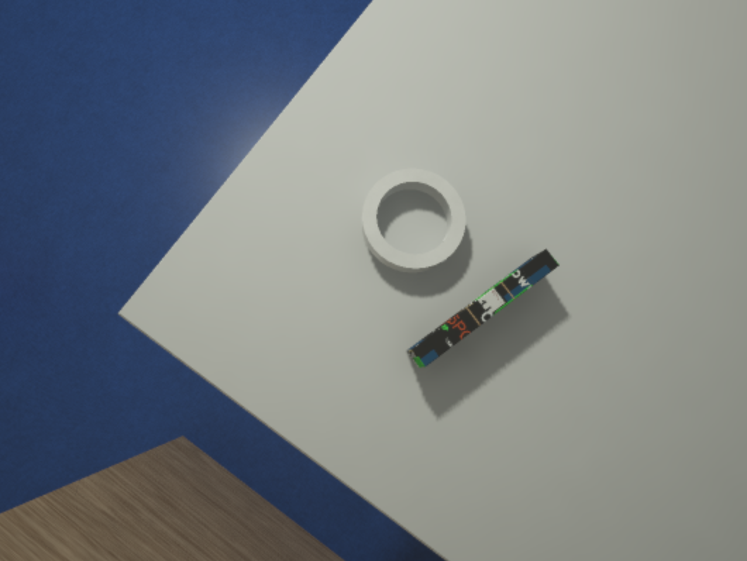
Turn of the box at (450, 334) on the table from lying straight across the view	36°
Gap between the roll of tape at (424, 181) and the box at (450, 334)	1.9 inches
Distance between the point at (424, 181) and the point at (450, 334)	6.2 inches
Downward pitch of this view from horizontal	80°
